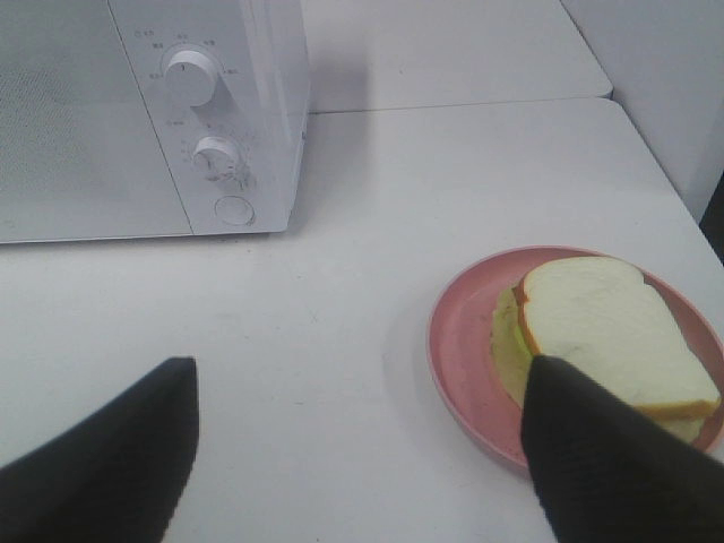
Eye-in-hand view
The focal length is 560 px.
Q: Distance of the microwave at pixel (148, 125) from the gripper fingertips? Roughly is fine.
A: ~41 cm.
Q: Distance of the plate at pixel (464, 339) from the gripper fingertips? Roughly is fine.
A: ~34 cm.
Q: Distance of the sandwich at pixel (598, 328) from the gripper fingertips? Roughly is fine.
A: ~32 cm.
